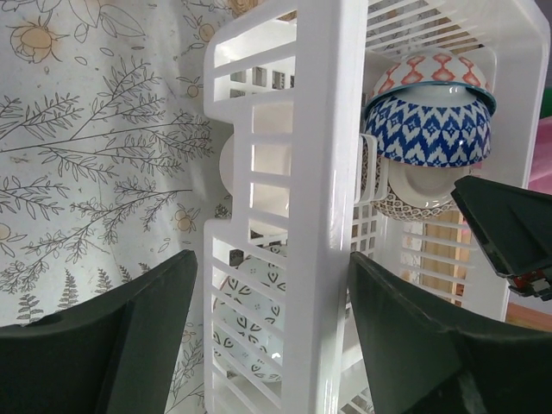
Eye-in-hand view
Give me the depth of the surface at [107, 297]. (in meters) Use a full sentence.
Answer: The depth at the surface at [107, 297] is 0.090 m.
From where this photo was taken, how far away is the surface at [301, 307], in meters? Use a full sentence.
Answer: As far as I can tell, the surface at [301, 307] is 0.144 m from the camera.
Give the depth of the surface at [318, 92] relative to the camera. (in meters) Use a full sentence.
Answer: The depth of the surface at [318, 92] is 0.128 m.
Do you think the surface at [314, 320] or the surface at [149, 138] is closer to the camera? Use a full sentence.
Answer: The surface at [314, 320] and the surface at [149, 138] differ in depth, and the closer of them is the surface at [314, 320].
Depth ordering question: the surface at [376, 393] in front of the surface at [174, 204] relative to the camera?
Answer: Yes
